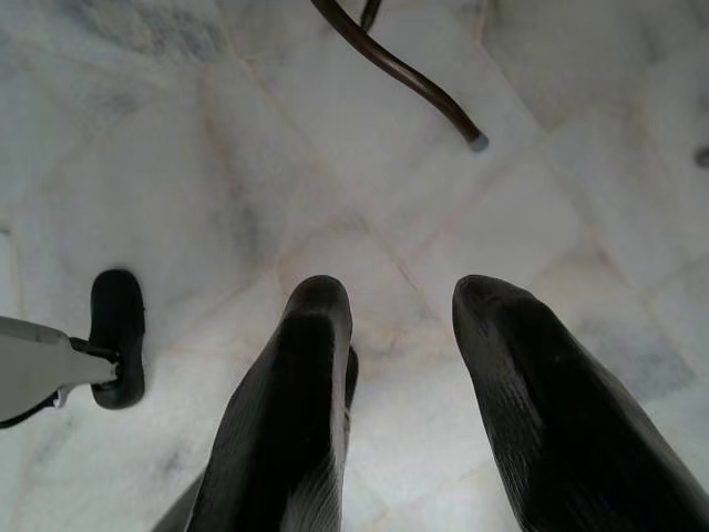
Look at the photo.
Determine whether the surface at (142, 259) or the table leg seen at (399, 67) is closer to the camera.
=> table leg seen at (399, 67)
What's the z-distance of the surface at (183, 24) from the camera in inches? Leave out the unit.
=> 26.0
